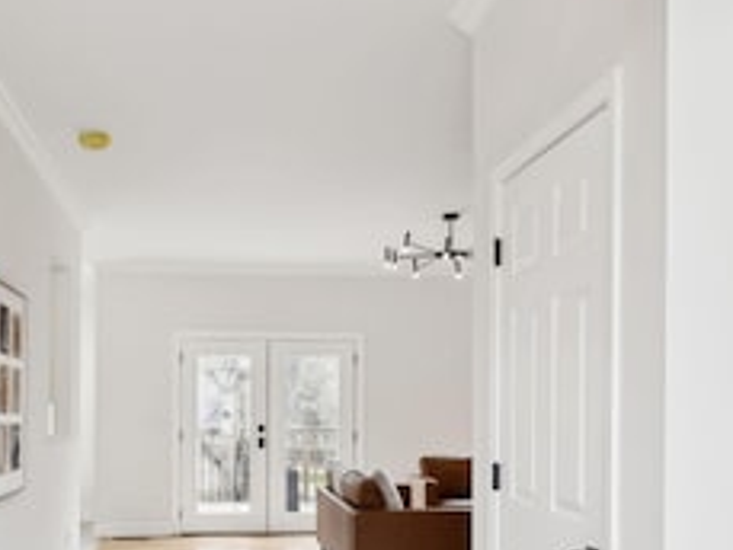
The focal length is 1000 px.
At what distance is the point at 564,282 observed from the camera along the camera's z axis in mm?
2615

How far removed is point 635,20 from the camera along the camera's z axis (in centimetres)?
228

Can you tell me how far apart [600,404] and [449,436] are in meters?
7.44

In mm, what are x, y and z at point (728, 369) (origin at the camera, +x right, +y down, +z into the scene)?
(707, 197, 2051)

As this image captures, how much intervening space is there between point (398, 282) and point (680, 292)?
25.3 ft

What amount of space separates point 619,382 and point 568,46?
900 mm

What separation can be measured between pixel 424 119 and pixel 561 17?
2058mm

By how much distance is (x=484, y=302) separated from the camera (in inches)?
127

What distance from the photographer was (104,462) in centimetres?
895

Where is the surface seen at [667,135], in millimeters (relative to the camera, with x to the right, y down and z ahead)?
(580, -258, 2096)

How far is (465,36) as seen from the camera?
375 cm

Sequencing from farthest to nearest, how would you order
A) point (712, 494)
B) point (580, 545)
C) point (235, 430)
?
point (235, 430)
point (580, 545)
point (712, 494)

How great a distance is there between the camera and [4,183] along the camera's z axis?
4.42 m

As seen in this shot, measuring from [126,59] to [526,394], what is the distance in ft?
6.92

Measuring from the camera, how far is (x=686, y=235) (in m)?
2.07

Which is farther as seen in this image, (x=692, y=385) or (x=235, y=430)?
(x=235, y=430)

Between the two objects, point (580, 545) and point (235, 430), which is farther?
point (235, 430)

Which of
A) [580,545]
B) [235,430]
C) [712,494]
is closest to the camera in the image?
[712,494]

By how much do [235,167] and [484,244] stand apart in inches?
108

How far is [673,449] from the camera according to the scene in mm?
2013

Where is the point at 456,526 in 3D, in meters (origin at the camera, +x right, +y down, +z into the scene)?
(0.50, 1.43, 5.59)

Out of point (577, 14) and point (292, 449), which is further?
point (292, 449)

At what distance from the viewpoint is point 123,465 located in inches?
353
